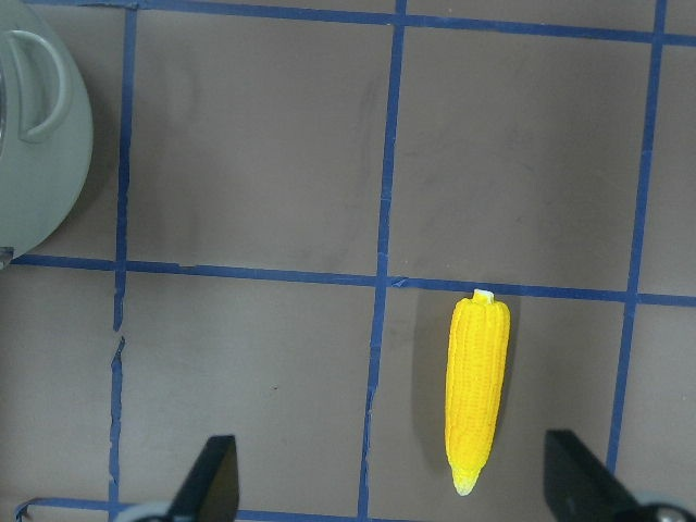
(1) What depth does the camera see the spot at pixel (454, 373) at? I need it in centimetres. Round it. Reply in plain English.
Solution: Looking through the camera, the spot at pixel (454, 373) is about 44 cm away.
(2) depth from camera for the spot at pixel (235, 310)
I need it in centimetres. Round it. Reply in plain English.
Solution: The spot at pixel (235, 310) has a depth from the camera of 47 cm.
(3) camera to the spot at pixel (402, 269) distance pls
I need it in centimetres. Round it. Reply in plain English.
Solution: Looking through the camera, the spot at pixel (402, 269) is about 47 cm away.
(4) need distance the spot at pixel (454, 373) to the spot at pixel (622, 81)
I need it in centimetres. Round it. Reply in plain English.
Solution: The estimated distance from the spot at pixel (622, 81) to the spot at pixel (454, 373) is 30 cm.
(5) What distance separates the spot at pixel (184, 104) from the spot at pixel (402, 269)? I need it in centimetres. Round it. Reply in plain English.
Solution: distance from the spot at pixel (184, 104) to the spot at pixel (402, 269) is roughly 25 cm
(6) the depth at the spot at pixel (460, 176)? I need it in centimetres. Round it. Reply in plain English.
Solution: The spot at pixel (460, 176) sits 46 cm from the camera.
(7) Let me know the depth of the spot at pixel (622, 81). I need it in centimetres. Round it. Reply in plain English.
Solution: Measured from the camera, the spot at pixel (622, 81) is 46 cm away.
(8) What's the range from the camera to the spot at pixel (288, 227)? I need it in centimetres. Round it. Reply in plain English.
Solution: The distance between the camera and the spot at pixel (288, 227) comes out to 47 cm.
